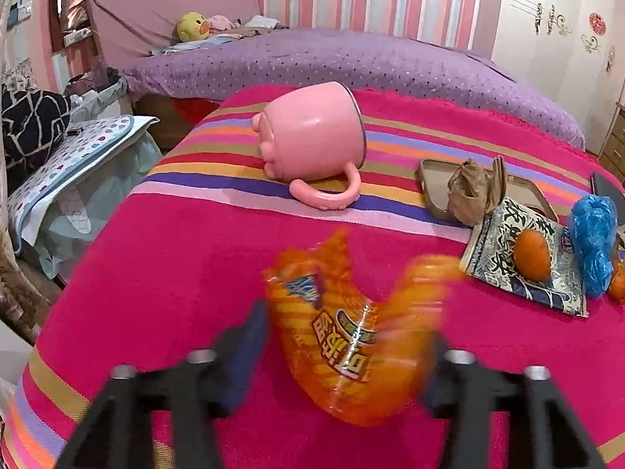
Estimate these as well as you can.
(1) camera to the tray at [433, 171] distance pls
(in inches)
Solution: Approximately 9.6 inches
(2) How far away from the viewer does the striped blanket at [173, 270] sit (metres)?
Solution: Approximately 0.155 metres
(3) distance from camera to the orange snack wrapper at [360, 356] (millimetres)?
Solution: Approximately 101 millimetres
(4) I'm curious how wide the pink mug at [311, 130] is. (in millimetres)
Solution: Approximately 75 millimetres
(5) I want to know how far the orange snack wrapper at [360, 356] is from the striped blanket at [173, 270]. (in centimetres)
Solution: Approximately 12.5 centimetres
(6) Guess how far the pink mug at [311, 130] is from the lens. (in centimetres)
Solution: Approximately 18.3 centimetres
